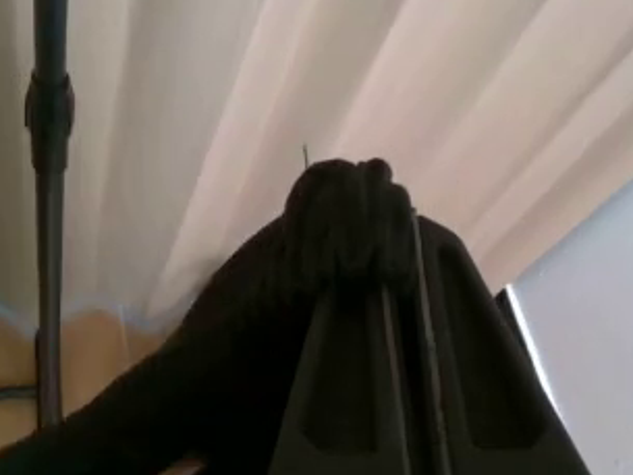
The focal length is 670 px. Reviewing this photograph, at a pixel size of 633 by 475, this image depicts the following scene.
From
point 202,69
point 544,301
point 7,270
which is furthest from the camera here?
point 544,301

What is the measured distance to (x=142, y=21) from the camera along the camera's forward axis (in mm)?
765

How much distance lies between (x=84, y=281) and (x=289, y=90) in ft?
1.89

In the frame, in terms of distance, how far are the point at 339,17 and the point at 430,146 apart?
297 millimetres

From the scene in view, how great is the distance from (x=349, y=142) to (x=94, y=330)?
64.1 centimetres

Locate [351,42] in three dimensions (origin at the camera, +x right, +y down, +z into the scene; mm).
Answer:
(41, -229, 798)

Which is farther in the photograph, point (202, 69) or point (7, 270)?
point (7, 270)

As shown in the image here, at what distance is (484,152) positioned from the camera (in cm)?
104.9

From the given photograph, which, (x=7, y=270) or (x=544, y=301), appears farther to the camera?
(x=544, y=301)

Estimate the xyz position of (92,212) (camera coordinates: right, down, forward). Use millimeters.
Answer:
(-352, -38, 1067)

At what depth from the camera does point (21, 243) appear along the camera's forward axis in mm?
1018

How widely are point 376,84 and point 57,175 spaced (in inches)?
17.91

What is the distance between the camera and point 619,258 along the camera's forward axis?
124.6cm

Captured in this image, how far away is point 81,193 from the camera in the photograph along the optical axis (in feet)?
3.29

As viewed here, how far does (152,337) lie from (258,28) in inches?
28.83

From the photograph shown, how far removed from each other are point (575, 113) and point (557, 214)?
309 millimetres

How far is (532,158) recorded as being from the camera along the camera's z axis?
3.569 feet

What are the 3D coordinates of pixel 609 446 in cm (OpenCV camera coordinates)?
(58.0, 41.6, 128.3)

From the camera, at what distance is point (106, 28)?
2.461ft

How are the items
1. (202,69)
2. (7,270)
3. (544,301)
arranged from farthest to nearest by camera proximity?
(544,301)
(7,270)
(202,69)

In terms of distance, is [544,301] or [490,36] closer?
[490,36]

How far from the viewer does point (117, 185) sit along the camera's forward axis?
1027 mm

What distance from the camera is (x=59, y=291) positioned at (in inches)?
27.21
